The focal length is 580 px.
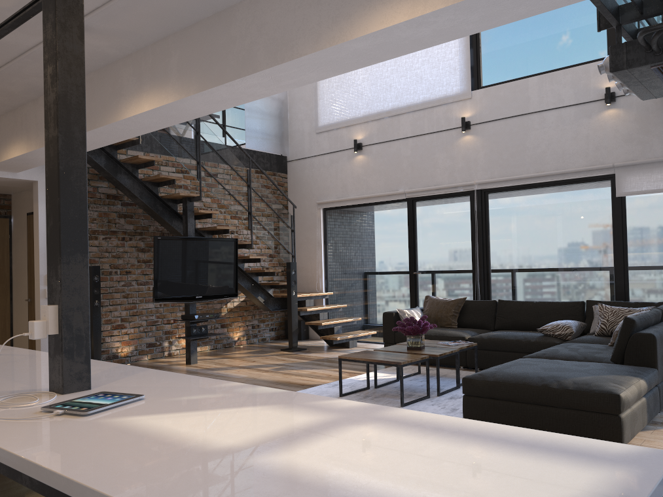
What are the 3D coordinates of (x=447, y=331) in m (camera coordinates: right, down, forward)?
(1.27, 0.91, 6.34)

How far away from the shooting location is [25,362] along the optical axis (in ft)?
8.68

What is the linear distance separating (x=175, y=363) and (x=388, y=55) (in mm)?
5082

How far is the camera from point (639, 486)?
3.26 feet

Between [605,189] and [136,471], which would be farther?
[605,189]

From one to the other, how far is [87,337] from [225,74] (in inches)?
79.8

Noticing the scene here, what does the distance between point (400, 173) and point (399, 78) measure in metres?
1.31

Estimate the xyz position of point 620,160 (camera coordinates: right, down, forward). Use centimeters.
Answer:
(310, -95, 625)

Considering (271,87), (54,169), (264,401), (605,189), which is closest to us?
(264,401)

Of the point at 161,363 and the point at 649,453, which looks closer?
the point at 649,453

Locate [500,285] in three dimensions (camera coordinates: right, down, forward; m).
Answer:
(2.09, 0.46, 7.19)

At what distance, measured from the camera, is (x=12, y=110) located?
5.46 m

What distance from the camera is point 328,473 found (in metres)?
1.10

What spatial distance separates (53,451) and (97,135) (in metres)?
3.85

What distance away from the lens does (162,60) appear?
12.8 feet

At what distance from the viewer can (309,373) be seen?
6.08 meters

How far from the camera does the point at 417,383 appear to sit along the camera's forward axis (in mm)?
5390

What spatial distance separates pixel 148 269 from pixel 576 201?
5.26m

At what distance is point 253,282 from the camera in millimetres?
8170

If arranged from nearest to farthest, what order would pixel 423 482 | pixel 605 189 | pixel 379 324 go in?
pixel 423 482, pixel 605 189, pixel 379 324

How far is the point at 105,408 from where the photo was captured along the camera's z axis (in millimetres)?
1659

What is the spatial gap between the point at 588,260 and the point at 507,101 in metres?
2.14

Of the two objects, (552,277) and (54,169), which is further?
(552,277)
